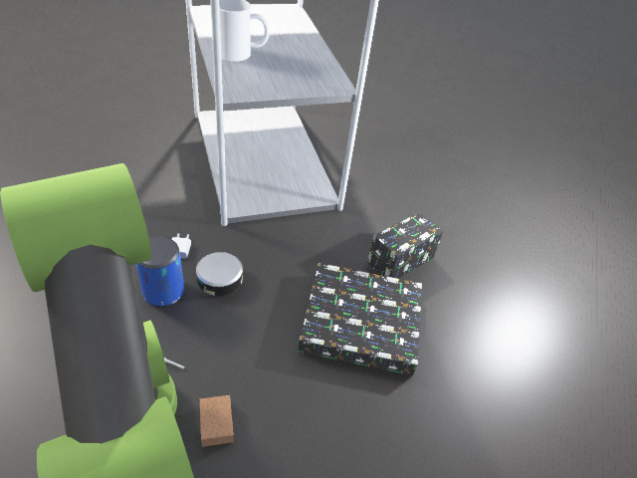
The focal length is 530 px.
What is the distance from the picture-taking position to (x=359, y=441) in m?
0.804

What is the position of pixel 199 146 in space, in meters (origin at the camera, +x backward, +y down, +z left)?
(-1.287, -0.225, 0.291)

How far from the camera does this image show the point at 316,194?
1179 mm

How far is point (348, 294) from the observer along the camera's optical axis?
0.958 metres

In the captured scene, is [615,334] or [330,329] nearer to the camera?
[330,329]

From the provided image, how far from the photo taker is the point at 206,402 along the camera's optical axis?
798 millimetres

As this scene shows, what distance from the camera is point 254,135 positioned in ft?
4.318

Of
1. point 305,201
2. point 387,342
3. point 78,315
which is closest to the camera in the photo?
point 78,315

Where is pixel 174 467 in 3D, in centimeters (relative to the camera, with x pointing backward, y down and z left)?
(-39.4, 17.1, 10.8)

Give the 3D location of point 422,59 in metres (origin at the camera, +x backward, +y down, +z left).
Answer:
(-1.739, -0.593, -0.343)

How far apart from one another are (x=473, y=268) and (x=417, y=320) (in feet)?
0.742

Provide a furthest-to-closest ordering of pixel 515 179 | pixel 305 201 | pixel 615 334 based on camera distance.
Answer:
pixel 515 179 → pixel 305 201 → pixel 615 334

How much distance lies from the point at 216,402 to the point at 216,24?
57.5cm

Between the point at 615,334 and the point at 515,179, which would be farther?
the point at 515,179

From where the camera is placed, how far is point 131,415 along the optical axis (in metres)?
0.408

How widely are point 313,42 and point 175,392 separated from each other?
2.446 feet

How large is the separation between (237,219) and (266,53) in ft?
1.120

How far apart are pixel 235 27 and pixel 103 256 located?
0.673 metres

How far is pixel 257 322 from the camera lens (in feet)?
3.085

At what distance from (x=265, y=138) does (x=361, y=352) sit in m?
0.651

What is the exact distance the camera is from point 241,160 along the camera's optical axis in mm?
1240

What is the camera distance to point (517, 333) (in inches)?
38.52
